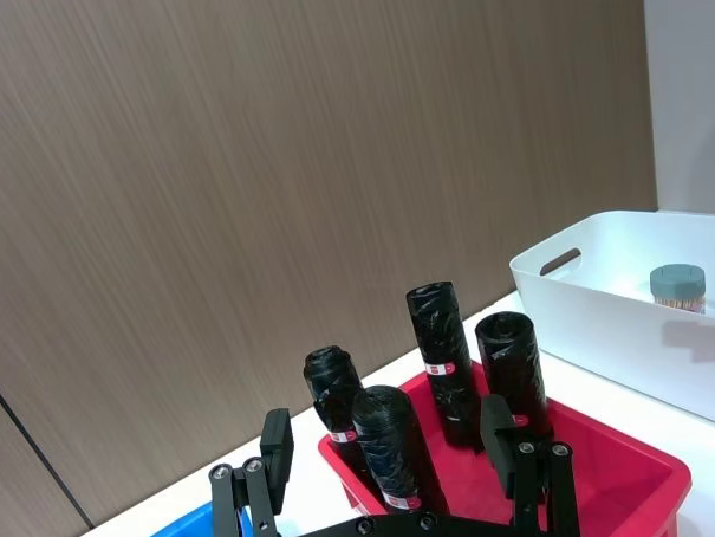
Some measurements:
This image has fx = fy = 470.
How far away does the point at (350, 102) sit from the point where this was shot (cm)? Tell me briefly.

The range from the camera to the point at (350, 102) is 56.1 centimeters.

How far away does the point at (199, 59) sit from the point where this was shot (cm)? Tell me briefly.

The range from the camera to the point at (199, 59) is 48.3 centimeters.

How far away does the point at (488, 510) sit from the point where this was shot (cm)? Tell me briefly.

The range from the camera to the point at (488, 510) is 39.4 centimeters.

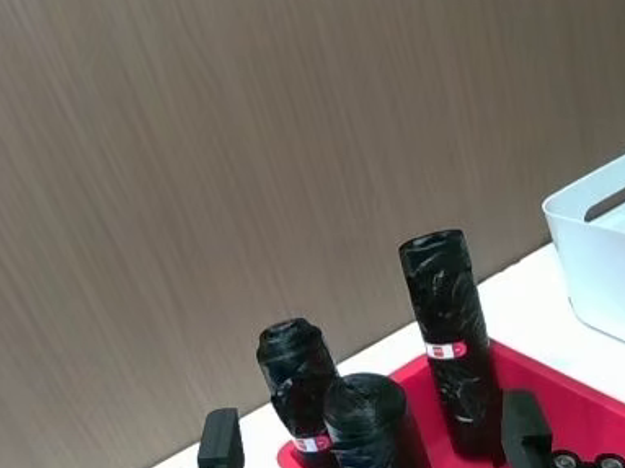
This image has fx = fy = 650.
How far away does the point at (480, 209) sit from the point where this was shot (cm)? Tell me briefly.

The range from the camera to the point at (480, 209) is 67.8 centimeters.

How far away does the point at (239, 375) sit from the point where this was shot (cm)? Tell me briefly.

The range from the camera to the point at (239, 375) is 60.5 centimeters.

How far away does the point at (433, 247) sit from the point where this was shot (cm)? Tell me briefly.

The range from the camera to the point at (433, 247) is 42.6 centimeters.

